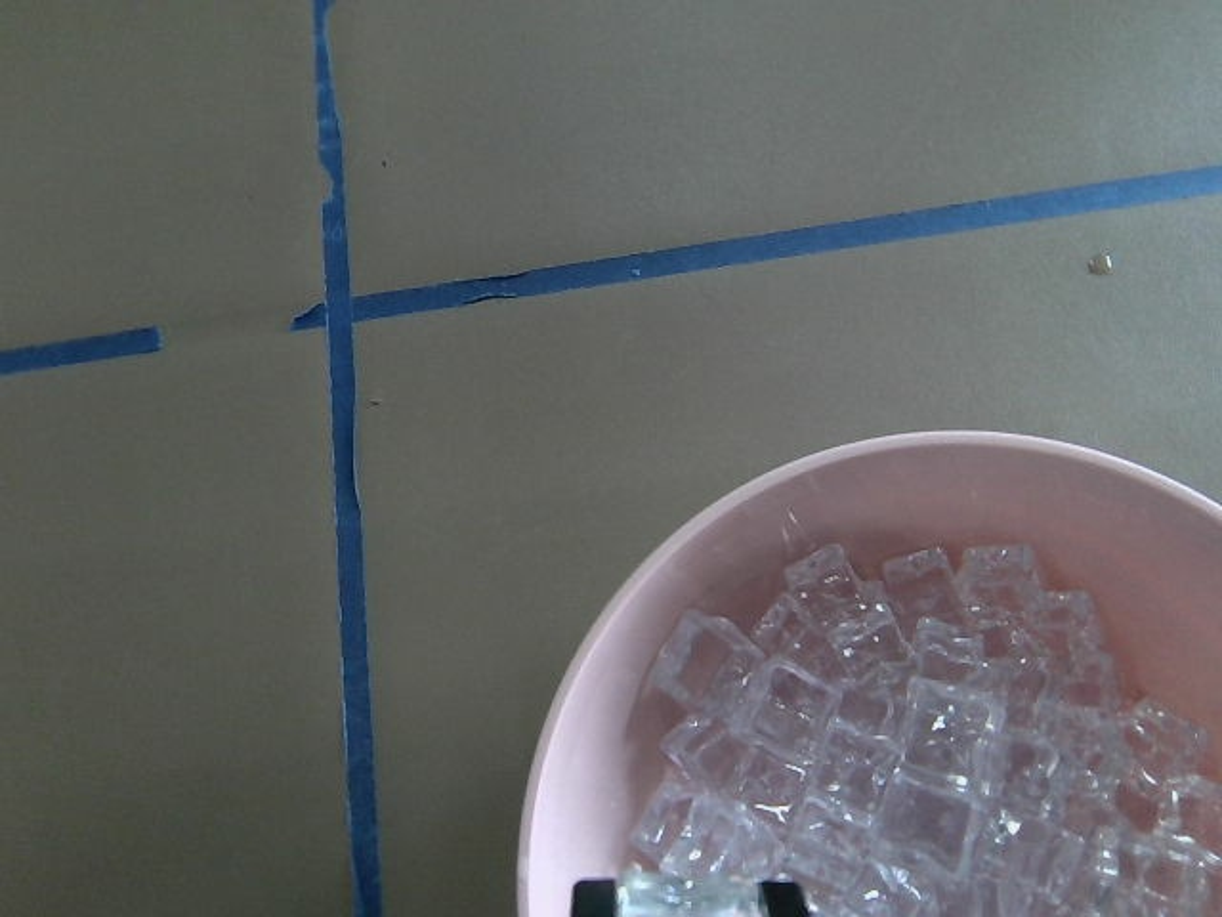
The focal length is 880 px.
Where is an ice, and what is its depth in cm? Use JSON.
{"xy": [707, 660], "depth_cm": 26.0}
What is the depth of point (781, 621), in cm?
26.6
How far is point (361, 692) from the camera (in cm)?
31.1
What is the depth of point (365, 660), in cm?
31.3
